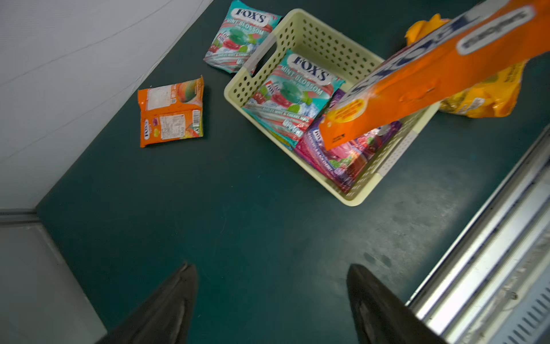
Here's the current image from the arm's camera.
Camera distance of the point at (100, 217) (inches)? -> 15.6 inches.
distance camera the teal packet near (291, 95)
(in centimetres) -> 35.0 centimetres.
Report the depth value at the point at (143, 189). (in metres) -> 0.382 metres.
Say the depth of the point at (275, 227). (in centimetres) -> 31.9 centimetres.
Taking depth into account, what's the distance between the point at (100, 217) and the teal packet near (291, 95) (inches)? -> 17.7 inches.
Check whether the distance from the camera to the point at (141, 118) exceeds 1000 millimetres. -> No.
